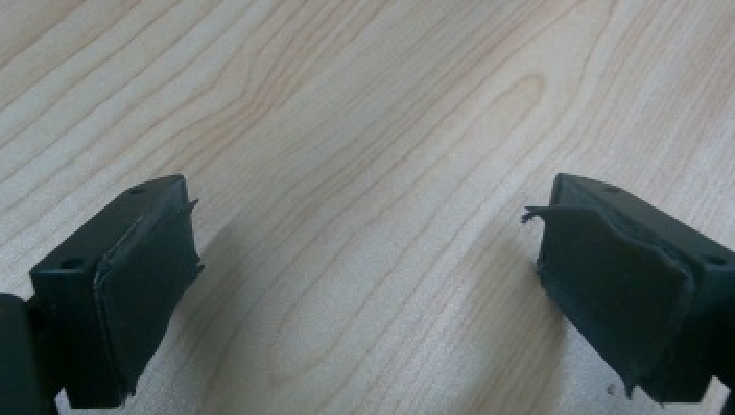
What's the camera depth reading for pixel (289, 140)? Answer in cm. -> approximately 11.6cm
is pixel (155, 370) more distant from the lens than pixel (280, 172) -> no
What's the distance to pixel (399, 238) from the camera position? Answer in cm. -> approximately 10.7cm
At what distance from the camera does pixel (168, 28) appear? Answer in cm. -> approximately 12.8cm
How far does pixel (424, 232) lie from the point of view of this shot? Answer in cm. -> approximately 10.8cm
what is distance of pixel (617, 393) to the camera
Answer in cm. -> approximately 9.7cm
